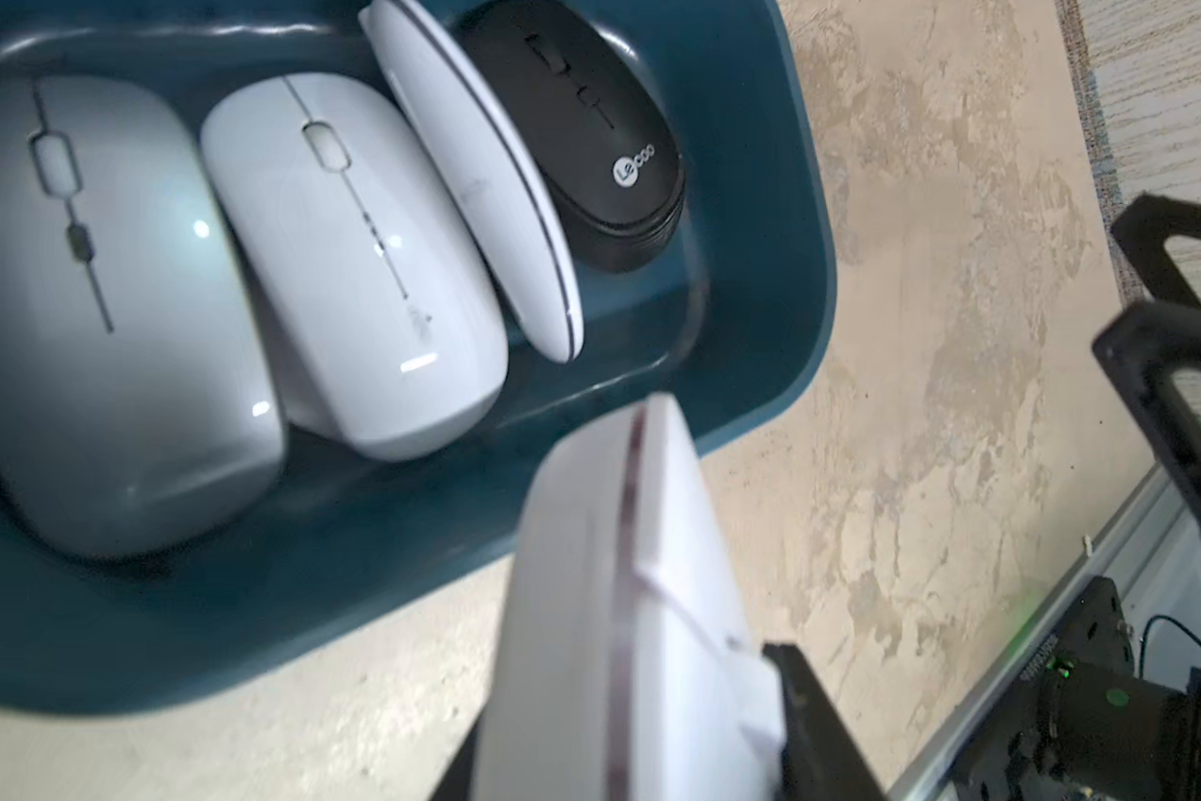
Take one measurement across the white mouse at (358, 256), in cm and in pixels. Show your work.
Real span ≈ 10.4 cm
Edge pixels: (299, 75), (423, 453)
Span in the image = √((423 − 299)² + (453 − 75)²) = 398 px
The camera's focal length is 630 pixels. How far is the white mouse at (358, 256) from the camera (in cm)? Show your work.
Distance from the camera = focal length × real span ÷ span in the image = 630 × 10.4 ÷ 398 = 16.5 cm
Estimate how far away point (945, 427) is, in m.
0.364
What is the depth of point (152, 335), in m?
0.145
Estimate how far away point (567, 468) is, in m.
0.074
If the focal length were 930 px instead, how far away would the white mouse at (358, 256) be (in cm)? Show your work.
Distance from the camera = focal length × real span ÷ span in the image = 930 × 10.4 ÷ 398 = 24.3 cm
